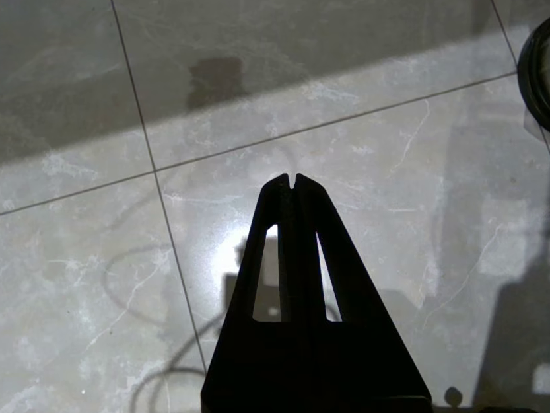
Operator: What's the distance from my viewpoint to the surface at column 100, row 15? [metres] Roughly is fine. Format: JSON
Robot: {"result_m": 0.72}
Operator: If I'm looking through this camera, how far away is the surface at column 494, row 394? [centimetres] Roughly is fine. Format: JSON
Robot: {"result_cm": 65}
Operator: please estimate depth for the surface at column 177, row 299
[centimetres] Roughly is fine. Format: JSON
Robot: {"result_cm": 65}
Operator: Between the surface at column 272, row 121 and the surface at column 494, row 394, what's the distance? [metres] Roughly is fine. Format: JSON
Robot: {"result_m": 0.53}
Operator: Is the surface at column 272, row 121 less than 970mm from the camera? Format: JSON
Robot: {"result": true}
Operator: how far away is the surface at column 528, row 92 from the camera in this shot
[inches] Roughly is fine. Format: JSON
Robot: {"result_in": 28}
